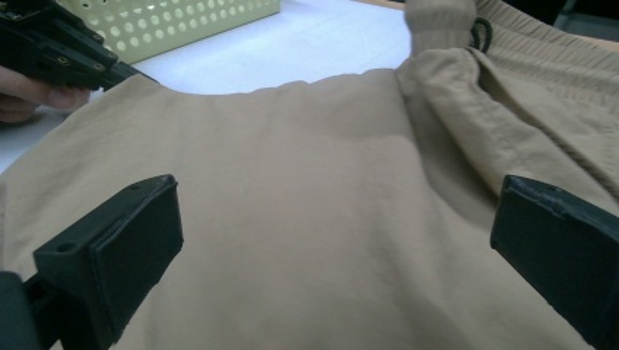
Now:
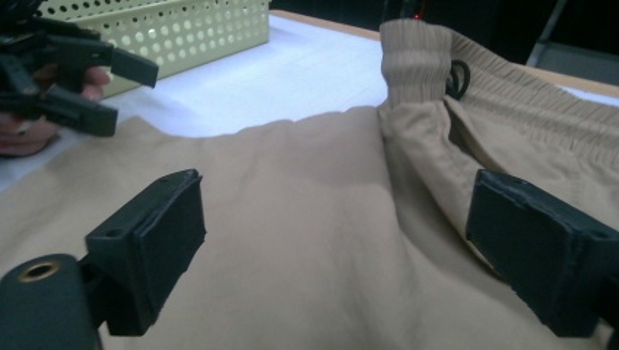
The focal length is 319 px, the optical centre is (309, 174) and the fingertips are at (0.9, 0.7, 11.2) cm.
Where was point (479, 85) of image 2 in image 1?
[502, 44]
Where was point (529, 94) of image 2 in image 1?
[556, 50]
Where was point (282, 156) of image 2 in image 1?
[298, 114]
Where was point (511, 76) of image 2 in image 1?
[537, 33]
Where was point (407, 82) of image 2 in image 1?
[432, 27]
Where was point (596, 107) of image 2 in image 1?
out of view
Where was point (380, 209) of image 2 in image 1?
[404, 159]
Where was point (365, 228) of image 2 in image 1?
[389, 178]
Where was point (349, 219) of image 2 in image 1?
[371, 170]
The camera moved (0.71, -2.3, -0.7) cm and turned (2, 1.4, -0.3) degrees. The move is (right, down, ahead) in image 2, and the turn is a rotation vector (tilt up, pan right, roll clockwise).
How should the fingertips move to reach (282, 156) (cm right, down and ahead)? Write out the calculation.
In image 1: (298, 114)
Lens distortion: small
Without the rotation = (298, 114) rotated by (-2, -1.4, 0.3) degrees = (291, 125)
Parallax in y = 125 - 156 = -31 px
Pixels from centre = 125 - 174 = -49 px
Depth = (focal length × move down - pixels from centre × move ahead) / parallax = (319 × (-2.3) - (-49) × (-0.7)) / (-31) = (-733.7 - 34.3) / (-31) = -768 / (-31) = 24.8 cm
Right of the camera = (x - centre x) × depth / focal length = (282 - 309) × 24.8 / 319 = -2.1 cm
Down from the camera = (y - centre y) × depth / focal length = (156 - 174) × 24.8 / 319 = -1.4 cm
From the fingertips = (right, down, depth) - fingertips = (-2.1, -1.4, 24.8) - (0.9, 0.7, 11.2) = (-3.0, -2.1, 13.6) cm
Between the fingers? no
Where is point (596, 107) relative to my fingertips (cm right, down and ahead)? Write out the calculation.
In image 1: out of view, so can't triangulate
Depth by eye ≈ 25.0 cm
Right of the camera ≈ 22.8 cm
Down from the camera ≈ -5.4 cm
From the fingertips = (right, down, depth) - fingertips = (22.8, -5.4, 25.0) - (0.9, 0.7, 11.2) = (21.9, -6.1, 13.8) cm
Between the fingers? no
